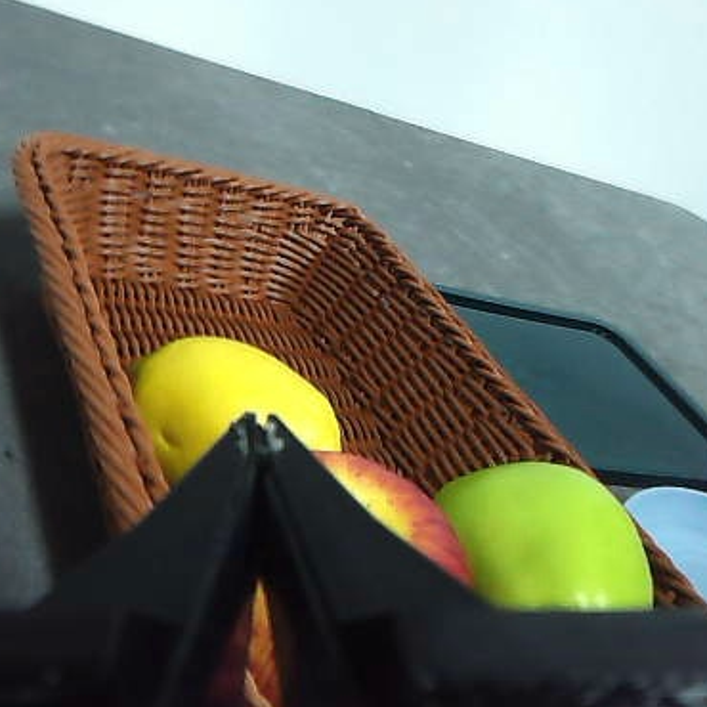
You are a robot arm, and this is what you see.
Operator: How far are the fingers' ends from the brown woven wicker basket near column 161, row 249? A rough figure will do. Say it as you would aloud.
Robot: thirty centimetres
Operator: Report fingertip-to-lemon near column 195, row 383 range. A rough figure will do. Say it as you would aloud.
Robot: sixteen centimetres
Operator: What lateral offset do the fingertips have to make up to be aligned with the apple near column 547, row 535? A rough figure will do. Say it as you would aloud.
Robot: right eight centimetres
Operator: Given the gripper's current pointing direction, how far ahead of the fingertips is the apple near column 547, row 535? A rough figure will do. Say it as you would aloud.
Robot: ten centimetres
